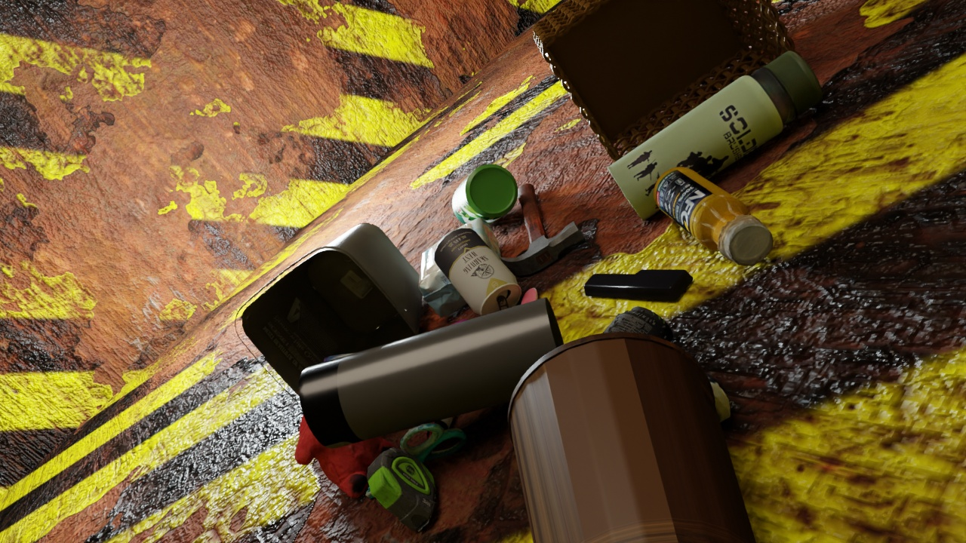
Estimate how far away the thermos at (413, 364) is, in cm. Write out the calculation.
Edges: (302, 414), (561, 338)
Real size across the line of sight ≈ 25.1 cm
Apparent size = √((561 − 302)² + (414 − 338)²) = 270 px
Focal length ≈ 690 px
Distance from the camera = focal length × real size ÷ apparent size = 690 × 25.1 ÷ 270 = 64.1 cm
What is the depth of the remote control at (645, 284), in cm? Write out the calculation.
Edges: (583, 285), (689, 285)
Real size across the line of sight ≈ 10.5 cm
Apparent size = 689 − 583 = 106 px
Distance from the camera = focal length × real size ÷ apparent size = 690 × 10.5 ÷ 106 = 68.3 cm
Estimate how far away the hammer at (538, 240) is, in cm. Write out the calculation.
Edges: (519, 187), (581, 242)
Real size across the line of sight ≈ 12.0 cm
Apparent size = √((581 − 519)² + (242 − 187)²) = 83 px
Distance from the camera = focal length × real size ÷ apparent size = 690 × 12.0 ÷ 83 = 99.8 cm
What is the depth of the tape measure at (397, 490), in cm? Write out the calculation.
Edges: (370, 464), (433, 517)
Real size across the line of sight ≈ 7.3 cm
Apparent size = √((433 − 370)² + (517 − 464)²) = 82 px
Distance from the camera = focal length × real size ÷ apparent size = 690 × 7.3 ÷ 82 = 61.4 cm
